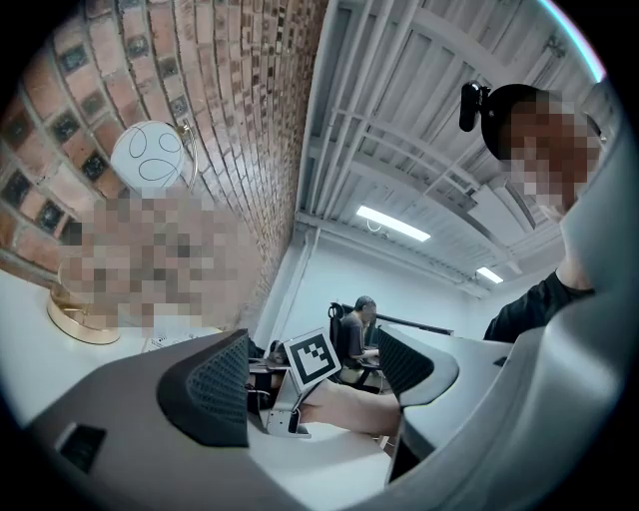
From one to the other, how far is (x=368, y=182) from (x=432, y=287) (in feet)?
11.103

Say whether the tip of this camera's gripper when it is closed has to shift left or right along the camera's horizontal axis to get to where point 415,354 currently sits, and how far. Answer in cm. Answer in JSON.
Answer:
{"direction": "right", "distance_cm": 3.5}

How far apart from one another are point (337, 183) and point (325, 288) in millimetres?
1965

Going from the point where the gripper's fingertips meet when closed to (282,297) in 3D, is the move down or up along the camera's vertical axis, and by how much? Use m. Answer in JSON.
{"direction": "down", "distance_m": 0.817}

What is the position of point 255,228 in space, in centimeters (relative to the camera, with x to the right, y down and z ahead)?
(-44.2, -17.3, 106.4)

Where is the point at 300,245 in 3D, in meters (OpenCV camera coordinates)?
(-0.316, -0.136, 3.171)

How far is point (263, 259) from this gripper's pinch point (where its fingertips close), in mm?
1557

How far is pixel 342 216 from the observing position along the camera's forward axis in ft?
9.990

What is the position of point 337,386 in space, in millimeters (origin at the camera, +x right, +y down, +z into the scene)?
(35, 208, 183)

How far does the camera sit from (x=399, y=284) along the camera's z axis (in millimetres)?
3272

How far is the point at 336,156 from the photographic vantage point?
151.4 cm

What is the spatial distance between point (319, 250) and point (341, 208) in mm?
981

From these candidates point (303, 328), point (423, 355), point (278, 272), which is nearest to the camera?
point (423, 355)

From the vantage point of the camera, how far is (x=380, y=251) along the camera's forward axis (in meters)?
2.985

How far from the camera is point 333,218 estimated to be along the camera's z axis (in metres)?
3.171

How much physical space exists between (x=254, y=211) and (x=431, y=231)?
10.530ft

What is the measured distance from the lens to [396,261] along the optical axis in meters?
3.149

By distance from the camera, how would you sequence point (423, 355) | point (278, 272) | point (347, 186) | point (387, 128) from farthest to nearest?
point (278, 272) > point (347, 186) > point (387, 128) > point (423, 355)

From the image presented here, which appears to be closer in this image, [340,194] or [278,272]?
[340,194]

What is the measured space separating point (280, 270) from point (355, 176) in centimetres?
217.0

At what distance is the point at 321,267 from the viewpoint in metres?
3.051

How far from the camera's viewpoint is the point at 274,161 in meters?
0.920

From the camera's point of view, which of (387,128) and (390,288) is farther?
(390,288)

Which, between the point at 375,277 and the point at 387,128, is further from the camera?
the point at 375,277

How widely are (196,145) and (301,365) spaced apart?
0.595m

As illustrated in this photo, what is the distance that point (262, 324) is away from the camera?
2442 millimetres

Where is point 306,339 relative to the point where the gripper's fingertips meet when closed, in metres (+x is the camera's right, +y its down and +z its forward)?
(-0.020, 0.064, 0.073)
